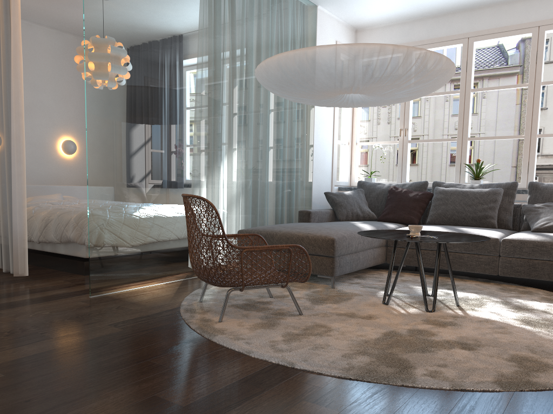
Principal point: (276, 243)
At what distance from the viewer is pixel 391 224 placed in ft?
15.7

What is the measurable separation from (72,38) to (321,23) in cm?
344

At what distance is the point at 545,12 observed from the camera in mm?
4841

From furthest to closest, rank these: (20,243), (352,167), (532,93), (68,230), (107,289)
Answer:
(352,167)
(532,93)
(68,230)
(20,243)
(107,289)

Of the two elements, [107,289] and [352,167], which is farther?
[352,167]

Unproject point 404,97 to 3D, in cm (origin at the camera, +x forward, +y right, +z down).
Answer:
(352, 94, -107)

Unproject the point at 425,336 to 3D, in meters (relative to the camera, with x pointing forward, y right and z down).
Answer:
(2.48, 0.77, 0.49)

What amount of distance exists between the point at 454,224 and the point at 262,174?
76.2 inches

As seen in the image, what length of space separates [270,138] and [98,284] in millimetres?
2298

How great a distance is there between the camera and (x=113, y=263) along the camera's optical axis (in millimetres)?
3372

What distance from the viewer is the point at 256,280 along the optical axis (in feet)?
8.80

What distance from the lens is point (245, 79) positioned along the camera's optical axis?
4.38 meters

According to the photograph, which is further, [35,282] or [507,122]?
[507,122]

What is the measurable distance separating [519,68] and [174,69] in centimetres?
5963

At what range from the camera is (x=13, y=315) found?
9.07 ft

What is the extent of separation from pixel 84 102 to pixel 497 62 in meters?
58.6

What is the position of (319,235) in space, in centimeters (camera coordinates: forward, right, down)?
(371, 33, -5)

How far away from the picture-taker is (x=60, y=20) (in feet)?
19.3

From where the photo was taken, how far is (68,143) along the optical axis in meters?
6.40

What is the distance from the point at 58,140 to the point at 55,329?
4.65 m

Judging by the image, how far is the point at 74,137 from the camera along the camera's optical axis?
6.57 m

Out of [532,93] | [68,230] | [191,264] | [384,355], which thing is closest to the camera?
[384,355]
